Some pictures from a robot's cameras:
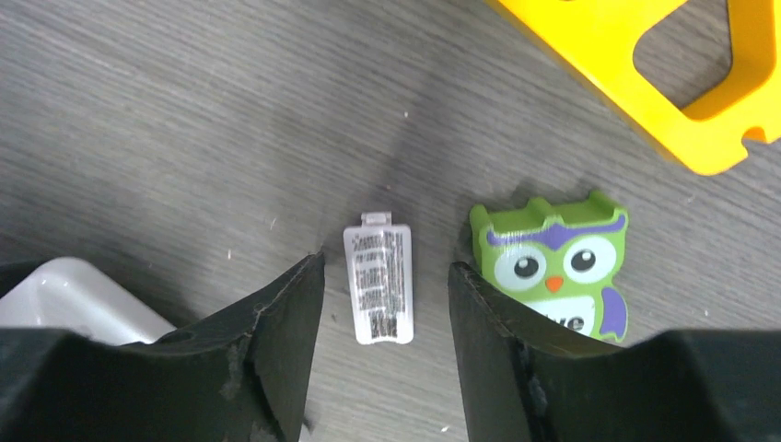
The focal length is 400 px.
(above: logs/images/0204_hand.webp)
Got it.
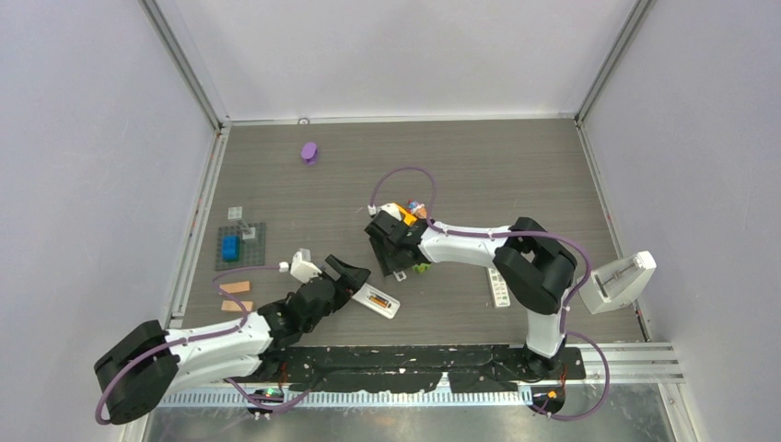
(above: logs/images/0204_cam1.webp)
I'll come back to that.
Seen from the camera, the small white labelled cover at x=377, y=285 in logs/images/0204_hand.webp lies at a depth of 15.4 cm.
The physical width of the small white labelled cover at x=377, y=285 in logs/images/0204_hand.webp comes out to 2.4 cm.
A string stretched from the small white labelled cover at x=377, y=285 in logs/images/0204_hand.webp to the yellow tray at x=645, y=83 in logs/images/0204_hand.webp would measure 10.9 cm.
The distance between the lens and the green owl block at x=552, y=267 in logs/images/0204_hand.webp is 13.3 cm.
